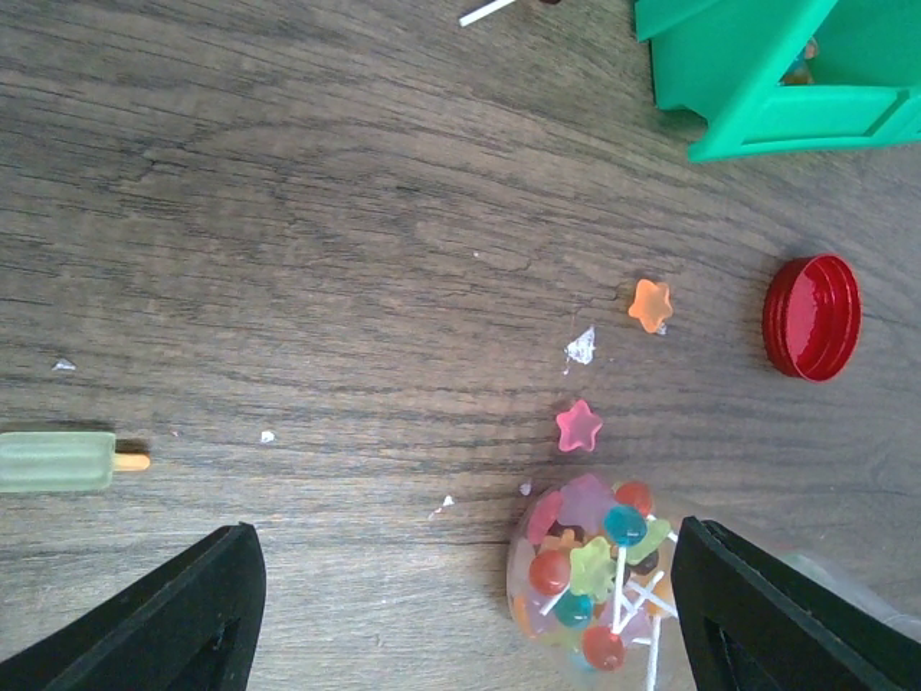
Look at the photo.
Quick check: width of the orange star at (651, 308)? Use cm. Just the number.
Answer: 1.7
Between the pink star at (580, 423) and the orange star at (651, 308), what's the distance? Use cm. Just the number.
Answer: 5.9
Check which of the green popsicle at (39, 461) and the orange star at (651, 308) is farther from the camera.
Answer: orange star
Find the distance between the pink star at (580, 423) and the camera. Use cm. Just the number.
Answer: 22.3
